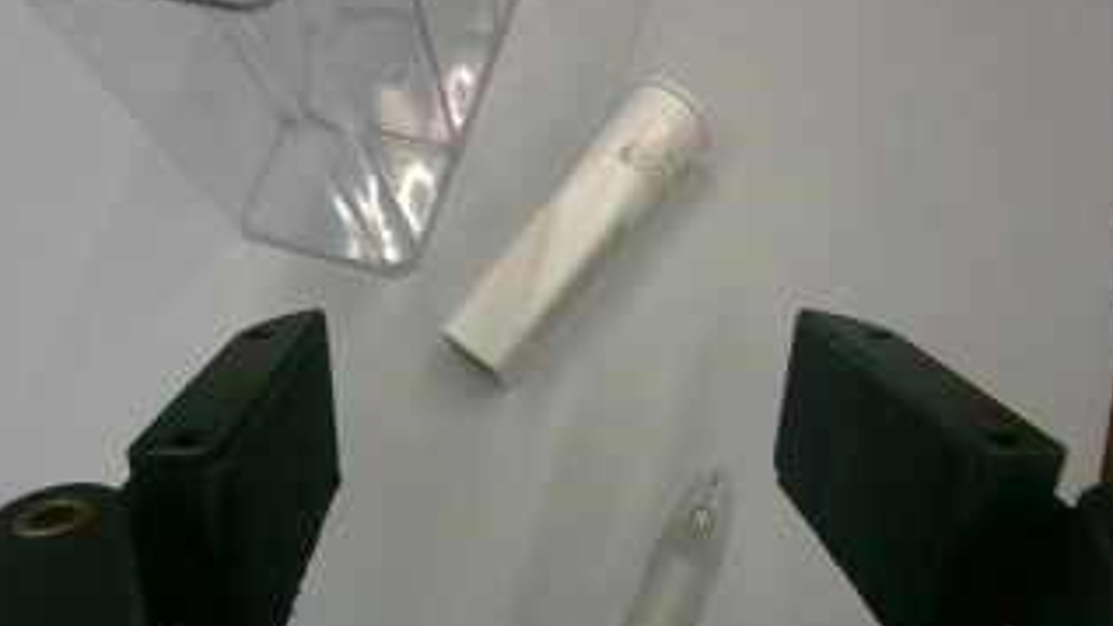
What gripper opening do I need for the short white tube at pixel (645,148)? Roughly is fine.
approximately 0.02 metres
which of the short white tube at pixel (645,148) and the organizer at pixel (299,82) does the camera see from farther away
the short white tube
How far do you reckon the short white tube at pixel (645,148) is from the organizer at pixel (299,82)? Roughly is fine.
approximately 0.09 metres
